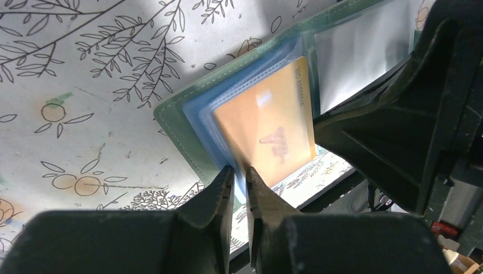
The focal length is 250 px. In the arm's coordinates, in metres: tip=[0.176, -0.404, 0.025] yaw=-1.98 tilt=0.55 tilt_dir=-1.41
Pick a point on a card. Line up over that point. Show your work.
Card: pixel (265, 128)
Spot straight below the gripper: (239, 170)
Error right in the picture ≈ 0.014 m
Error up in the picture ≈ 0.027 m
Picture right, in the arm's axes = (cos(yaw), sin(yaw)) = (cos(-1.98), sin(-1.98)) = (-0.398, -0.917)
Picture up, in the arm's axes = (-sin(yaw), cos(yaw)) = (0.917, -0.398)
Move = error right × picture right + error up × picture up = 0.014 × (-0.398, -0.917) + 0.027 × (0.917, -0.398) = (0.019, -0.024) m
Target = tip + move = (0.176, -0.404) + (0.019, -0.024) = (0.195, -0.428) m
Distance to move = √(0.019² + (-0.024)²) = 0.031 m
Lined up before moving (within 0.02 m)? 0.031 ≥ 0.02, so no
